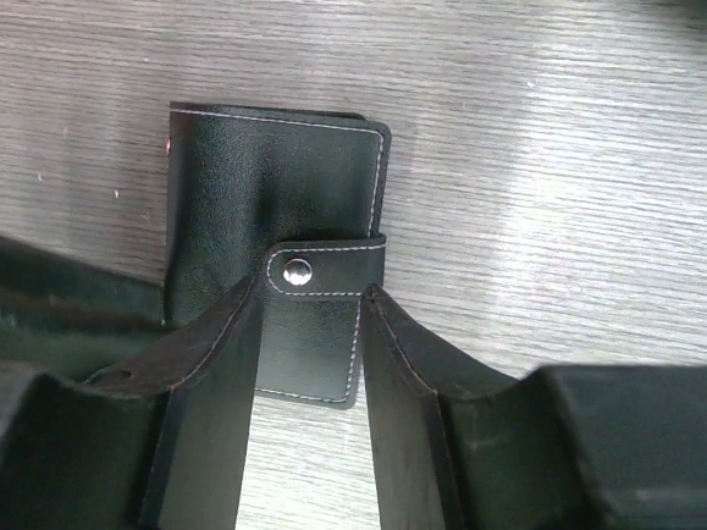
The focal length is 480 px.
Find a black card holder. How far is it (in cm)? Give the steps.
Position in the image: (276, 188)
Edges: (264, 394), (282, 110)
Span in pixels = √((282 - 264)² + (394 - 110)²) = 285 px
True span ≈ 10.4 cm
Depth = focal length × true span / span in pixels = 480 × 10.4 / 285 = 17.5 cm
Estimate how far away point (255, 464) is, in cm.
20.5
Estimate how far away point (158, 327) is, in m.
0.147
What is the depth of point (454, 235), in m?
0.174
